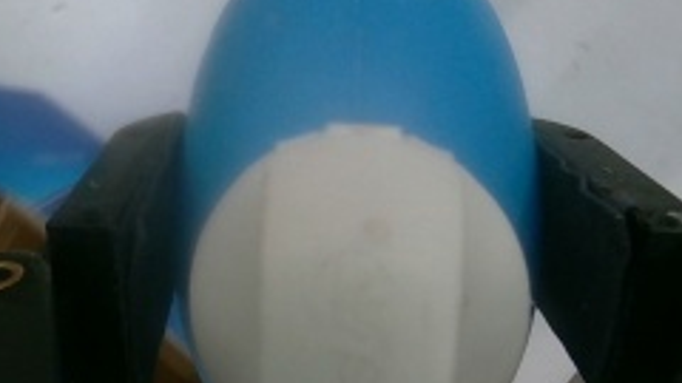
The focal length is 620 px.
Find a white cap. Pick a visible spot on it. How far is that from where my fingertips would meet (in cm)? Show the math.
Where the fingertips would meet: at (337, 180), depth: about 11.4 cm
White cap: at (362, 293), depth: about 6.0 cm
Ahead = object depth - fingertip depth = 6.0 - 11.4 = -5.4 cm
Right of the fingertips: about -0.2 cm
Down from the fingertips: about 0.8 cm
Total distance = sqrt(ahead^2 + right^2 + down^2) = sqrt((-5.4)^2 + (-0.2)^2 + 0.8^2) = 5.5 cm
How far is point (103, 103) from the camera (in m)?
0.413
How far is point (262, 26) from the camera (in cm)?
8.7
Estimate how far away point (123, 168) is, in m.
0.085
